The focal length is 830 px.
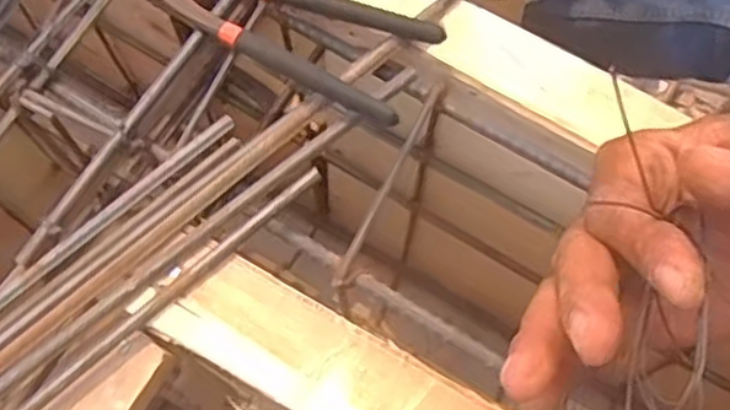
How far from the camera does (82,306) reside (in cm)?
49.6

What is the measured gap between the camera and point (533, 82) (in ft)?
1.87

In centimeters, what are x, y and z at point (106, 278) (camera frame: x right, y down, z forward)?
(-15.6, 4.4, 49.9)

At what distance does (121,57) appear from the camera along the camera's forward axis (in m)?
0.96

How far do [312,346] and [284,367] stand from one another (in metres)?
0.02

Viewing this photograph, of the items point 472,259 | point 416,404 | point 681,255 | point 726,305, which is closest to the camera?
point 681,255

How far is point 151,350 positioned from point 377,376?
0.456ft

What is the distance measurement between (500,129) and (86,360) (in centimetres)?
30.6

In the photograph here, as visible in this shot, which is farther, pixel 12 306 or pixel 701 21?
pixel 701 21

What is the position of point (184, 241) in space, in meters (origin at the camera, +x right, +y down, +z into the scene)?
(-0.111, 0.022, 0.510)

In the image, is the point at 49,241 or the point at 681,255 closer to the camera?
the point at 681,255

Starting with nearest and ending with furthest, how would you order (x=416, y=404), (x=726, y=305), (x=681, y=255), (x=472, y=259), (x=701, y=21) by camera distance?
1. (x=681, y=255)
2. (x=726, y=305)
3. (x=416, y=404)
4. (x=701, y=21)
5. (x=472, y=259)

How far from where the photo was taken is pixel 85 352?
1.616 ft

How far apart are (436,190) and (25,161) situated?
1.196 ft

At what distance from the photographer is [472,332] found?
3.313 ft

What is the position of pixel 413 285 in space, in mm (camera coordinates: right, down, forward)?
(60, 100, 1029)

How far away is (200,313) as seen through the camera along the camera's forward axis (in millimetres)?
501

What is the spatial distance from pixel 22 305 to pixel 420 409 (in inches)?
9.59

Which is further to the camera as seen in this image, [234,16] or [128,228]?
[234,16]

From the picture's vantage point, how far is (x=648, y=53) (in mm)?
623

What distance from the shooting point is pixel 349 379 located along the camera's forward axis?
0.49 meters

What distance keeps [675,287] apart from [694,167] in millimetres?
32

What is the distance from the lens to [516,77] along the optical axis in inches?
22.44
